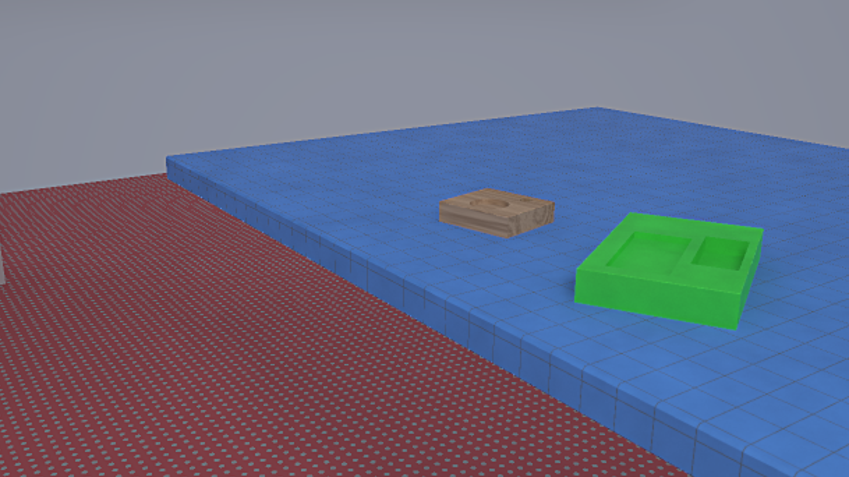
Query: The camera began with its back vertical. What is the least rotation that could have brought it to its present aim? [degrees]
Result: 17°
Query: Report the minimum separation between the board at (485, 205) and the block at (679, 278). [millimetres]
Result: 74 millimetres
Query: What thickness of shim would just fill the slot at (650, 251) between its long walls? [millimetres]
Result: 42 millimetres
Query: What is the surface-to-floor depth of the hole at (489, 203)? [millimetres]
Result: 5 millimetres
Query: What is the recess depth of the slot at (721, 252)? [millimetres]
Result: 12 millimetres
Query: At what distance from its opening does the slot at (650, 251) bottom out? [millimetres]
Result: 5 millimetres
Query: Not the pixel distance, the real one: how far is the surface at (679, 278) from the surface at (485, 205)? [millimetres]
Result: 241 millimetres
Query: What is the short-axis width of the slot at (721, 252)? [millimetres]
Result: 31 millimetres
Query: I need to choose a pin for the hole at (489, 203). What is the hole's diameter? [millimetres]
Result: 35 millimetres
